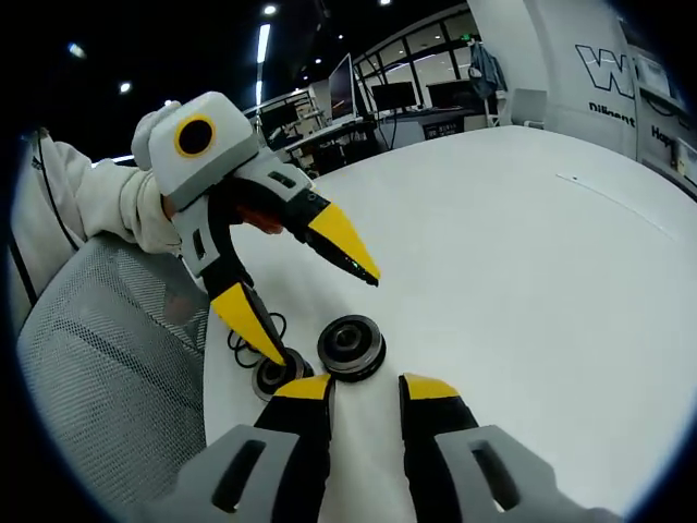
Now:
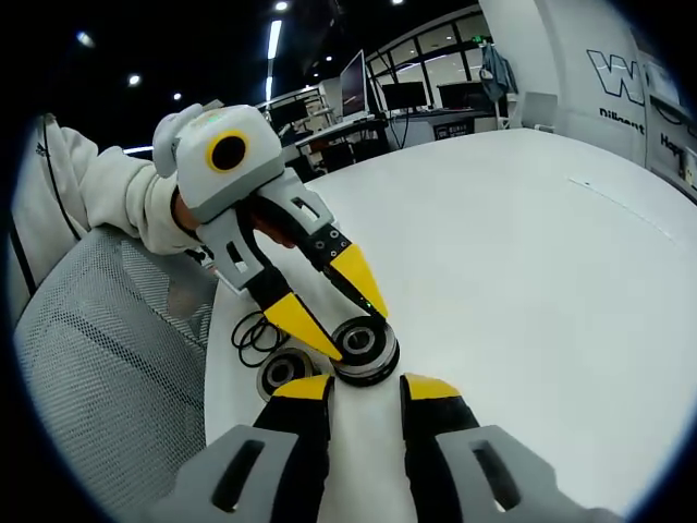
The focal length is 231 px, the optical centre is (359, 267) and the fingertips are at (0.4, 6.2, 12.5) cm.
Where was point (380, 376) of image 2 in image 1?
[368, 371]
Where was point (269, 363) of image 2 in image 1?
[263, 363]
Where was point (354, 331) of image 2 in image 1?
[342, 330]
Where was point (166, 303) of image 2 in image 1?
[162, 309]
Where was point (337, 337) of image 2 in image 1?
[325, 335]
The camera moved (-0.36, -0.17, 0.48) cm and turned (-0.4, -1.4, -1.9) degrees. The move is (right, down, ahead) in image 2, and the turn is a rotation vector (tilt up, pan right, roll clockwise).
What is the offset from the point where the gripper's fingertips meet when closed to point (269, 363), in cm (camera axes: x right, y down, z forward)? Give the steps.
In image 1: (263, 363)
Lens distortion: too large to triangulate
Estimated depth: about 13.1 cm
Right of the camera: about -5.8 cm
Down from the camera: about 6.1 cm
Offset = (right, down, depth) - fingertips = (-5.8, 6.1, 13.1) - (0.4, 6.2, 12.5) = (-6.2, -0.1, 0.6) cm
Between the fingers? no
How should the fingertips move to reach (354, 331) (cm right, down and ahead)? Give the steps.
In image 1: (342, 330)
Lens distortion: small
Corrected for the turn = (342, 330) rotated by (0.4, 1.4, 1.9) degrees = (346, 328)
Shift in x = 346 - 354 = -8 px, too small to triangulate
Estimated depth: about 13.5 cm
Right of the camera = (x - centre x) * depth / focal length = (354 - 359) * 13.5 / 231 = -0.3 cm
Down from the camera = (y - centre y) * depth / focal length = (331 - 267) * 13.5 / 231 = 3.7 cm
Offset = (right, down, depth) - fingertips = (-0.3, 3.7, 13.5) - (0.4, 6.2, 12.5) = (-0.7, -2.5, 1.0) cm
Between the fingers? no
